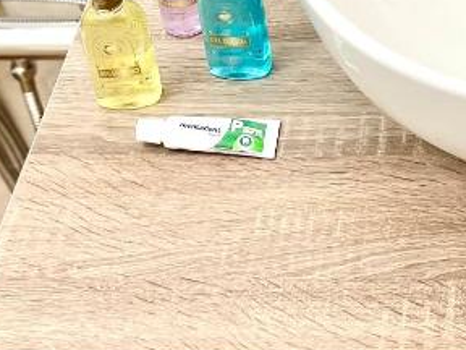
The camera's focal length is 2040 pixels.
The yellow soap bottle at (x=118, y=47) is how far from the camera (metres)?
1.36
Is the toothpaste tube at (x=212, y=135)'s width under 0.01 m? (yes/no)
no
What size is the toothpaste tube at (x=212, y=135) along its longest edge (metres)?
0.09
